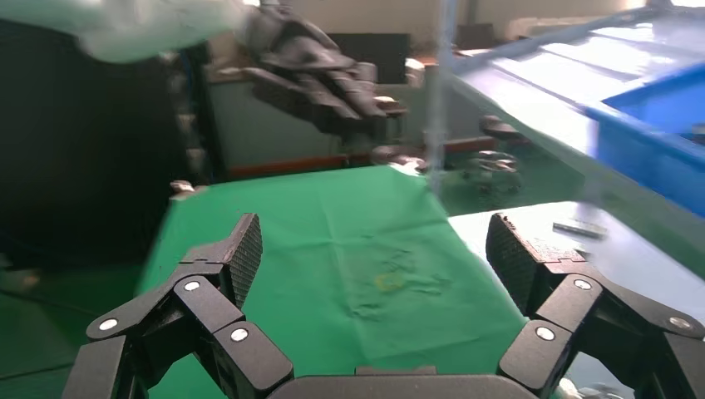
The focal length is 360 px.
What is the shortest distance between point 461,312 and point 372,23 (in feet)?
6.944

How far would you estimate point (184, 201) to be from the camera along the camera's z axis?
0.851m

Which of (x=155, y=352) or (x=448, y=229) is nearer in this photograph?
(x=155, y=352)

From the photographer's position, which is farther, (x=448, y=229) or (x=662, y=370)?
(x=448, y=229)

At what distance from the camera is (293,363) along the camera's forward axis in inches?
19.64

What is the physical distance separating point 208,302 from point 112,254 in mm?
1951

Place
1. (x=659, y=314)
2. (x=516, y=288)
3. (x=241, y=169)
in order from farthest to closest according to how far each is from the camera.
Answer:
1. (x=241, y=169)
2. (x=516, y=288)
3. (x=659, y=314)

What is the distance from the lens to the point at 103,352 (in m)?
0.077

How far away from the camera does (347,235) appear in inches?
28.88

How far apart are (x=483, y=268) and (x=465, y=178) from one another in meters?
2.082

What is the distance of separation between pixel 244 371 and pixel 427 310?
54.0 cm

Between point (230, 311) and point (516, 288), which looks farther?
point (516, 288)

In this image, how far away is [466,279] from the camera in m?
0.630

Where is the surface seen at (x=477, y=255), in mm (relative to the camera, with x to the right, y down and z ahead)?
(231, 98, 683)

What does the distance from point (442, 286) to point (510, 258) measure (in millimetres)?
509

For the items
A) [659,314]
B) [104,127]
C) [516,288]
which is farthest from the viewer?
[104,127]

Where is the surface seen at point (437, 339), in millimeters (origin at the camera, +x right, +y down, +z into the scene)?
(121, 199, 530)

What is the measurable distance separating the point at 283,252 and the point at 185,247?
19.6cm

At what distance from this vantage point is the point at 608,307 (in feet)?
0.317

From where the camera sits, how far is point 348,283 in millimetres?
625

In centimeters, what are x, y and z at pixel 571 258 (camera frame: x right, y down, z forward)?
(6.8, 1.7, 11.3)

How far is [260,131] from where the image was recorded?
236.0 cm

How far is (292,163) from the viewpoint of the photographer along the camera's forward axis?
2520 mm
